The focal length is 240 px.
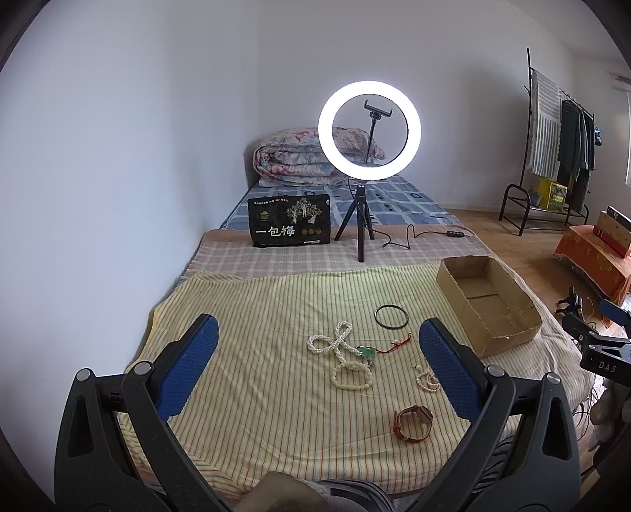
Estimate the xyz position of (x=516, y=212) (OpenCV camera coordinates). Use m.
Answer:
(2.045, -0.376, 1.845)

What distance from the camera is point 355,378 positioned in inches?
13.51

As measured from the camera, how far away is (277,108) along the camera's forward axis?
152.1 centimetres

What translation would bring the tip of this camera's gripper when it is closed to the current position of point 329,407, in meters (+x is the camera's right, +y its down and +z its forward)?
(0.019, 0.196, 0.168)

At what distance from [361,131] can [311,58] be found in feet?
2.485

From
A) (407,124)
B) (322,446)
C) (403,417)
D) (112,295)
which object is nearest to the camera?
(322,446)

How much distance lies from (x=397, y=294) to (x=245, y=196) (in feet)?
3.324

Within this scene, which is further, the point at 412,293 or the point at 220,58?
the point at 220,58

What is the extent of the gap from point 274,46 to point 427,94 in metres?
1.205

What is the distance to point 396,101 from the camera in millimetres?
477

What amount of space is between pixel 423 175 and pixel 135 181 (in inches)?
76.85

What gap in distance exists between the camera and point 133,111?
0.324 meters

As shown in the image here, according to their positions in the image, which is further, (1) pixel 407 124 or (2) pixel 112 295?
(1) pixel 407 124

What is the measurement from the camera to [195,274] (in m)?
0.547

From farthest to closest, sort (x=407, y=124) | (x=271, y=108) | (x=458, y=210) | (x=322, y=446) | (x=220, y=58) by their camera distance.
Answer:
(x=458, y=210), (x=271, y=108), (x=220, y=58), (x=407, y=124), (x=322, y=446)

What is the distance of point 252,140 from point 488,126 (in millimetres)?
1958

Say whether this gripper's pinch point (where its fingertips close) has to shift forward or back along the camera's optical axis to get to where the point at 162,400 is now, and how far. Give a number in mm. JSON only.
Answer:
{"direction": "back", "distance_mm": 75}

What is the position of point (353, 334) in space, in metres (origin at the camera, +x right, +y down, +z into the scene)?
(0.067, 0.157, 0.422)

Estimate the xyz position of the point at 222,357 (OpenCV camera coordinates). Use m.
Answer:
(-0.163, 0.187, 0.367)

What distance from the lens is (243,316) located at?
1.488 ft

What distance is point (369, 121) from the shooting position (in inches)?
62.67

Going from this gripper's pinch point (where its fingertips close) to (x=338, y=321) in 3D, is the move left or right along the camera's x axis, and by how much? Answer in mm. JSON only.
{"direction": "right", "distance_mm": 41}

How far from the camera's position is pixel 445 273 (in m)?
0.487

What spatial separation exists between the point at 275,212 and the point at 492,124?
7.016 ft

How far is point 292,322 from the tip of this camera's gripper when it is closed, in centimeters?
33.6

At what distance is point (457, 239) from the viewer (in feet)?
2.417

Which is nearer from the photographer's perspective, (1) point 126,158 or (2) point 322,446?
(2) point 322,446
